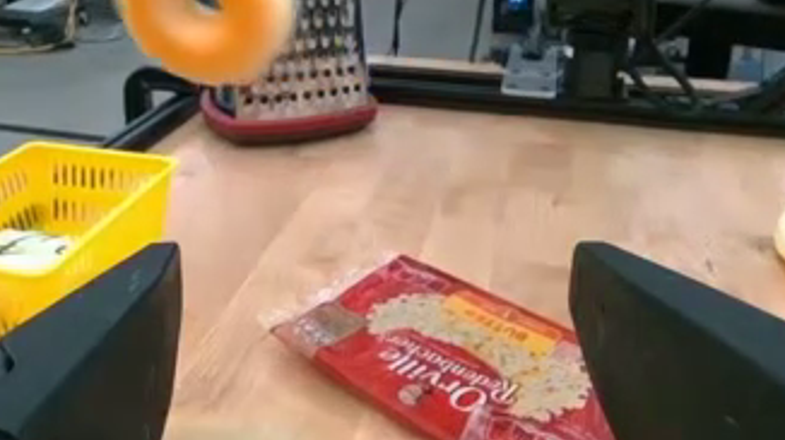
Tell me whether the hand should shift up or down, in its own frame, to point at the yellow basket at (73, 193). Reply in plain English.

The gripper should go down.

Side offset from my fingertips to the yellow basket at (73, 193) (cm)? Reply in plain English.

Around 16.3 centimeters to the left.

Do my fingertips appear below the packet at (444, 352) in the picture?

No.

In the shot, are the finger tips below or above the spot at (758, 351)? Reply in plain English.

In the shot, the finger tips are above the spot at (758, 351).

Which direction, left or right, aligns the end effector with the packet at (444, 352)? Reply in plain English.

right

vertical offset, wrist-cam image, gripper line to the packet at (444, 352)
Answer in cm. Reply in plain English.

Moving 16.9 centimeters down aligns it.

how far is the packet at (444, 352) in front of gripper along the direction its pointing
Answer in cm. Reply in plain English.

21.6 centimeters more.

